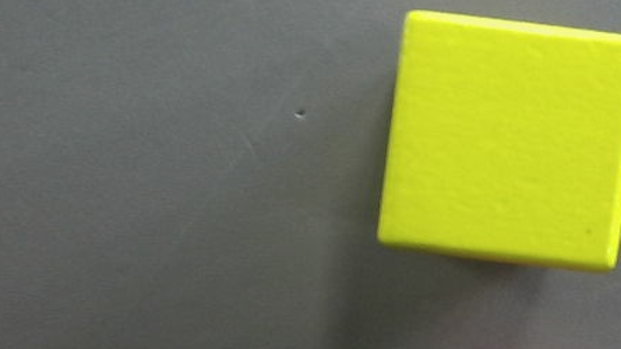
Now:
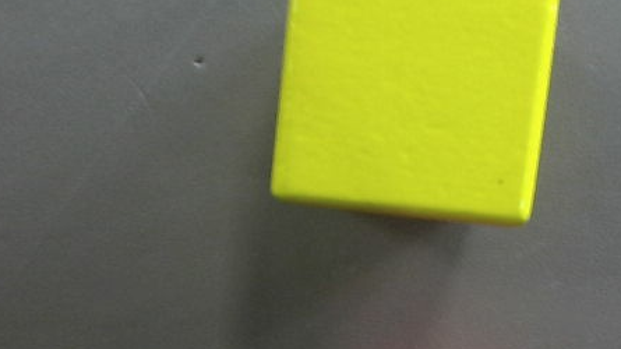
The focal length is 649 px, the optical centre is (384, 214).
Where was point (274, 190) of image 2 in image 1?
[380, 236]
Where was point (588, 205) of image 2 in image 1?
out of view
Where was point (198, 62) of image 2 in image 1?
[300, 114]
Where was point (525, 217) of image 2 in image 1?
[611, 264]
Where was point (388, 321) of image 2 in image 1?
out of view
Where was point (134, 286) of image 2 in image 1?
[237, 317]
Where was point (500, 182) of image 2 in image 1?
[588, 232]
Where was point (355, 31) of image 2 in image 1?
[456, 95]
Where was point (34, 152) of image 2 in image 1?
[152, 194]
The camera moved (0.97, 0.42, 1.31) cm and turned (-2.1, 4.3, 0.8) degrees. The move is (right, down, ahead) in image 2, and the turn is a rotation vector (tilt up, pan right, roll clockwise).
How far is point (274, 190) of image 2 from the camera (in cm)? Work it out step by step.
Same point in image 1: (380, 236)
Lens distortion: small
Corrected for the turn = (380, 236) rotated by (2.1, -4.3, -0.8) degrees = (331, 213)
Shift in x = 331 - 274 = 57 px
Pixels from centre = 331 - 384 = -53 px
Depth = (focal length * move right - pixels from centre * move ahead) / shift = (649 * 0.97 - (-53) * 1.31) / 57 = (629.53 - (-69.43)) / 57 = 698.96 / 57 = 12.3 cm
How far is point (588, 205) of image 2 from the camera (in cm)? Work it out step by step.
Same point in image 1: out of view, so can't triangulate
Depth by eye: about 17.4 cm
